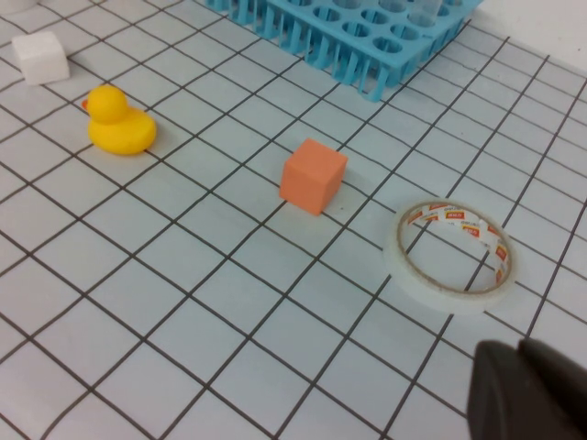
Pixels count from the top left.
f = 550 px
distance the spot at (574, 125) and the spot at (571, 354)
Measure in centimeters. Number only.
26.7

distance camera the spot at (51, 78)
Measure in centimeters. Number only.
47.4

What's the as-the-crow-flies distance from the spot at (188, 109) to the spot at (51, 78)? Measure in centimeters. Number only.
11.7

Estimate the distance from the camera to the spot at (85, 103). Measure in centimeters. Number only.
46.4

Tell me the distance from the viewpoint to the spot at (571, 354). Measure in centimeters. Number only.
38.3

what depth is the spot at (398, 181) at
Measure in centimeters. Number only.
46.2

